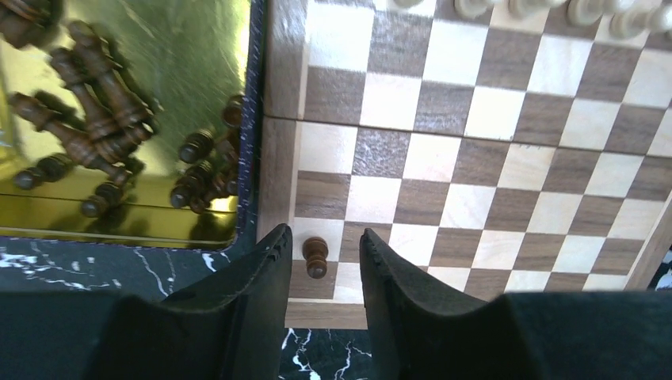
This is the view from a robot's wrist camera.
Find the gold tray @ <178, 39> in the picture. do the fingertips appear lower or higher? In the picture, the fingertips appear lower than the gold tray @ <178, 39>.
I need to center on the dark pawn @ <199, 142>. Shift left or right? It's left for the dark pawn @ <199, 142>.
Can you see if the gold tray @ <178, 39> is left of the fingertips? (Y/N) Y
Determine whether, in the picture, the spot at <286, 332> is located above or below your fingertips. In the picture, the spot at <286, 332> is below the fingertips.
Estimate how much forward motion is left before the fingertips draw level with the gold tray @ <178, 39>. About 10cm, forward only.
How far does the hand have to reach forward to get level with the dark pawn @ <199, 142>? 6cm.
